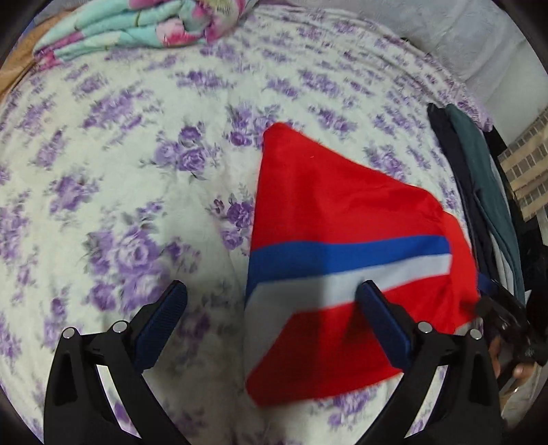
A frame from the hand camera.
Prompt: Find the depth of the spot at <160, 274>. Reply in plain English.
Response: It's about 10.6 cm away.

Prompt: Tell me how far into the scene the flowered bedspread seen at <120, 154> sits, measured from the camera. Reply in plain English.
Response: The camera is 12.4 cm from the flowered bedspread seen at <120, 154>.

